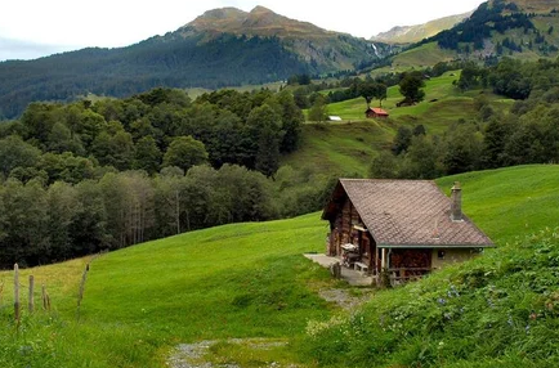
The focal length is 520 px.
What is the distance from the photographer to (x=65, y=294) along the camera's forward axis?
3923 centimetres

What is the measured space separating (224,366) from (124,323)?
1325 cm

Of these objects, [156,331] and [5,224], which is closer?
[156,331]

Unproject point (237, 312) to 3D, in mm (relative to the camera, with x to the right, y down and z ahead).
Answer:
(-2446, 7491, 30232)

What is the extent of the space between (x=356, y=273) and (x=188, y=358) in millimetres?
22231

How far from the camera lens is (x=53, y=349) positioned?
974cm

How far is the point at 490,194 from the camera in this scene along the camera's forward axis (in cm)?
5944

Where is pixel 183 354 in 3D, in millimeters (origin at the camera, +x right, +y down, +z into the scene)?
(-3228, 5747, 17320)

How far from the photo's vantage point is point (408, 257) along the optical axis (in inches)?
1347

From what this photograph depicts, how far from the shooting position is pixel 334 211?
4352 centimetres

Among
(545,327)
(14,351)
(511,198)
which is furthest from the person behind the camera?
(511,198)

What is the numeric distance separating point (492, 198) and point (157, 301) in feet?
130

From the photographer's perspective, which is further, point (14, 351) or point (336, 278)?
point (336, 278)

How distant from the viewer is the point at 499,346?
1167 cm

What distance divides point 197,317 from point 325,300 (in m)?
7.39

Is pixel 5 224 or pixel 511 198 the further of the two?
pixel 5 224

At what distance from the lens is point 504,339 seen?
11753 mm

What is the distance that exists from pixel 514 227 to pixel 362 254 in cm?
1297

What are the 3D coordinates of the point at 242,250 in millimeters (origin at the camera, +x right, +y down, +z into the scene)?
(-3803, 6885, 53804)

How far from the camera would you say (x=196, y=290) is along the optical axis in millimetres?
36596

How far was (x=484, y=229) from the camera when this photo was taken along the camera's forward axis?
42.4 metres

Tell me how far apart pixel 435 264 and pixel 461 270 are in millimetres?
19279

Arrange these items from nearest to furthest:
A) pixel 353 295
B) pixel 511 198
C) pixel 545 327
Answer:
1. pixel 545 327
2. pixel 353 295
3. pixel 511 198
